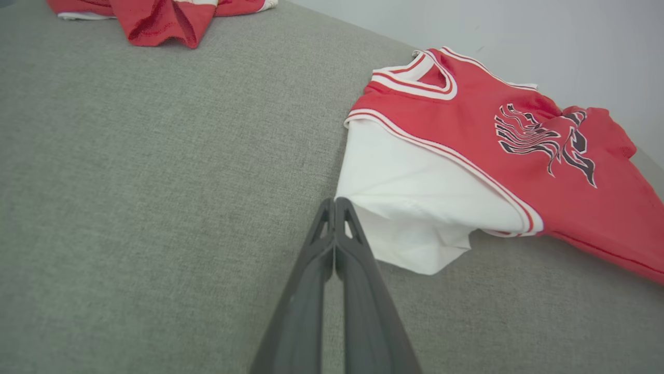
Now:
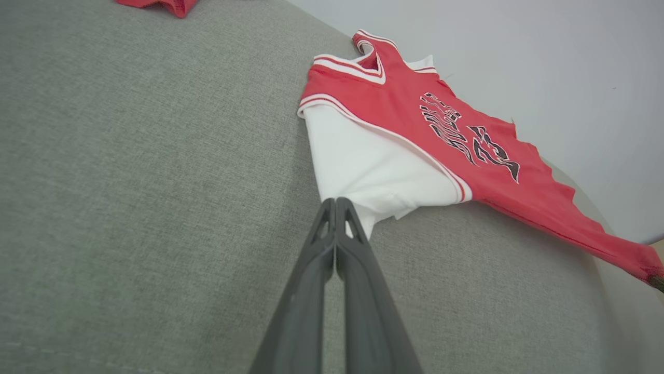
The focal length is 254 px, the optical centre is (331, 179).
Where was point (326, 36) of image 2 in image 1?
[339, 34]
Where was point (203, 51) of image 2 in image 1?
[217, 79]
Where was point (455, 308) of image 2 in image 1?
[503, 318]
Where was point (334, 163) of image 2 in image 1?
[356, 177]
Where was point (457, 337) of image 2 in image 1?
[507, 349]
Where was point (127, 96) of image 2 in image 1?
[152, 139]
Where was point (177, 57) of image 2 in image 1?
[193, 90]
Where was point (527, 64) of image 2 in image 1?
[570, 22]
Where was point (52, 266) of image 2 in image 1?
[104, 310]
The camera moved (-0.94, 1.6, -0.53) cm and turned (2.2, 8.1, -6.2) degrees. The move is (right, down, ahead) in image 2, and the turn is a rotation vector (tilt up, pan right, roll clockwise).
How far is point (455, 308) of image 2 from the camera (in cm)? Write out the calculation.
Match in image 1: (503, 318)
Lens distortion: small
Corrected for the turn = (503, 318) rotated by (-2.2, -8.1, 6.2) degrees = (443, 335)
Parallax in y = 335 − 308 = 27 px
Pixels from centre = 335 − 179 = 156 px
Depth = (focal length × move down − pixels from centre × move ahead) ÷ parallax = (254 × 1.6 − 156 × (-0.53)) ÷ 27 = (406.4 − (-82.68)) ÷ 27 = 489.08 ÷ 27 = 18.1 cm
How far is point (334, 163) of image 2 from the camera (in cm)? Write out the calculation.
Match in image 1: (356, 177)
Lens distortion: small
Corrected for the turn = (356, 177) rotated by (-2.2, -8.1, 6.2) degrees = (320, 188)
Parallax in y = 188 − 163 = 25 px
Pixels from centre = 188 − 179 = 9 px
Depth = (focal length × move down − pixels from centre × move ahead) ÷ parallax = (254 × 1.6 − 9 × (-0.53)) ÷ 25 = (406.4 − (-4.77)) ÷ 25 = 411.17 ÷ 25 = 16.4 cm
